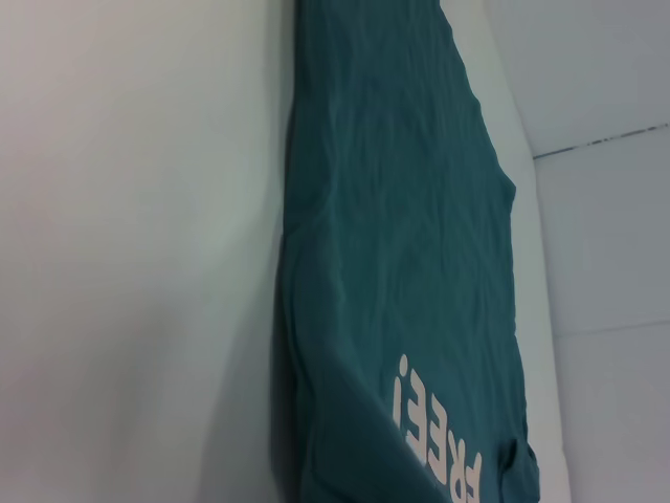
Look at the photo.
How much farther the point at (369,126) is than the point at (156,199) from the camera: 20.2 cm.
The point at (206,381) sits 21.6 cm from the camera.
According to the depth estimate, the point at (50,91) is 17.9 cm from the camera.
